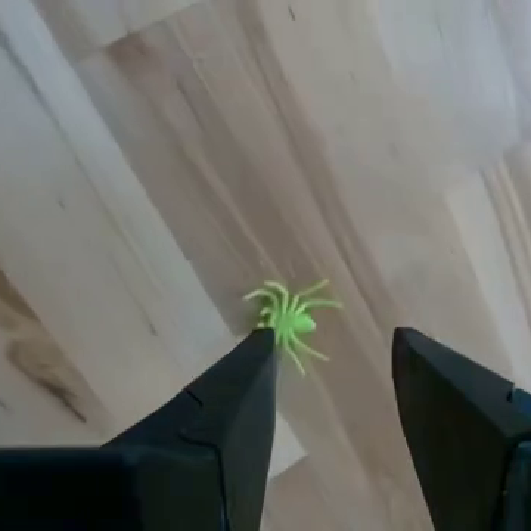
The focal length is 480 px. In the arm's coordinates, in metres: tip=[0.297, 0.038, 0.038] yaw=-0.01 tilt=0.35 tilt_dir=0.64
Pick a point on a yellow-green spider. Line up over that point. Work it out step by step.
Yellow-green spider: pixel (285, 309)
Where the gripper would land: (284, 300)
Error right in the picture ≈ 0.000 m
Error up in the picture ≈ -0.003 m
Picture right, in the arm's axes = (cos(yaw), sin(yaw)) = (cos(-0.01), sin(-0.01)) = (1.000, -0.010)
Picture up, in the arm's axes = (-sin(yaw), cos(yaw)) = (0.010, 1.000)
Move = error right * picture right + error up * picture up = 0.000 * (1.000, -0.010) + (-0.003) * (0.010, 1.000) = (0.000, -0.003) m
New position = tip + move = (0.297, 0.038) + (0.000, -0.003) = (0.297, 0.035) m
Distance to move = sqrt(0.000^2 + (-0.003)^2) = 0.003 m
Lined up before the move (within 0.02 m)? 0.003 < 0.02, so yes
